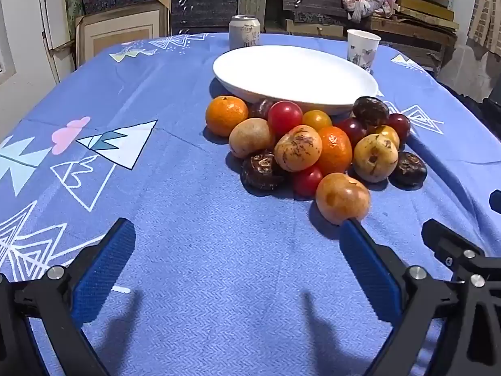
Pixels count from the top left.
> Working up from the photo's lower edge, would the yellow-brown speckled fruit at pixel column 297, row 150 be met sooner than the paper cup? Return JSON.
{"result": "yes"}
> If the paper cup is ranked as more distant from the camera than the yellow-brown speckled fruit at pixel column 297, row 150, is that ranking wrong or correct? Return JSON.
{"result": "correct"}
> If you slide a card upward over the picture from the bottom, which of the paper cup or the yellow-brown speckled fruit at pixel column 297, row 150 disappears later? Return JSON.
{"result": "the paper cup"}
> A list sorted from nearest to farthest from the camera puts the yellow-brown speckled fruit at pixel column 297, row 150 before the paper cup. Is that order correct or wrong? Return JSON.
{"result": "correct"}
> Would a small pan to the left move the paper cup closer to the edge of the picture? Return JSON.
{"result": "yes"}
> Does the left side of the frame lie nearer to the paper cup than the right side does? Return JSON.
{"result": "no"}
